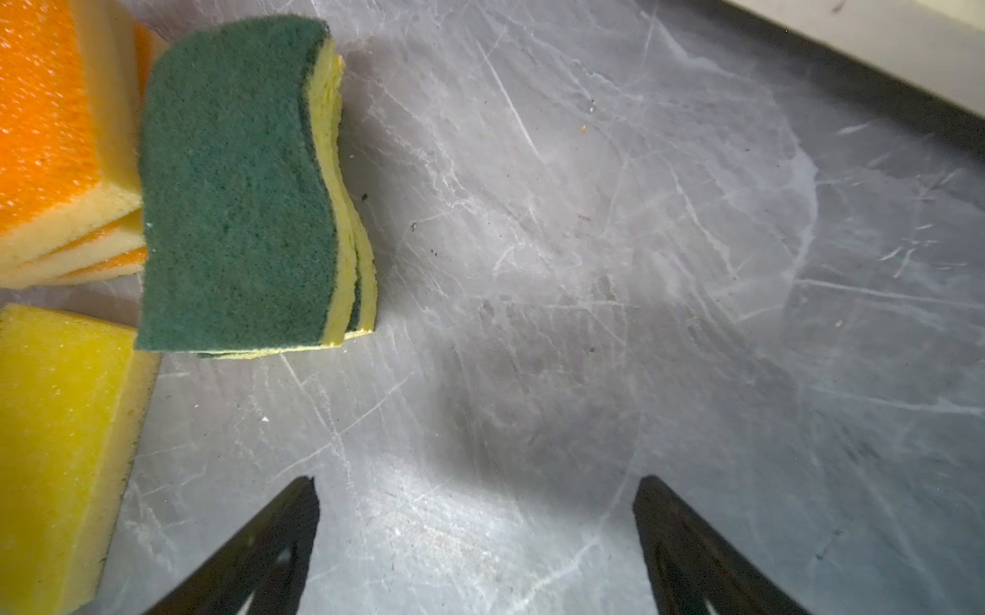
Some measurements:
<question>If a robot asked for the item further left, in the camera's view, chose wrongly, which did it take, the yellow sponge at (77, 381) or the green-topped sponge at (258, 242)?</question>
<answer>The green-topped sponge</answer>
<question>Project the centers of the yellow sponge at (77, 381) and the green-topped sponge at (258, 242) onto the image's horizontal axis. Which end of the resulting interval, left or right, comes from the green-topped sponge at (258, 242)?</question>
<answer>Right</answer>
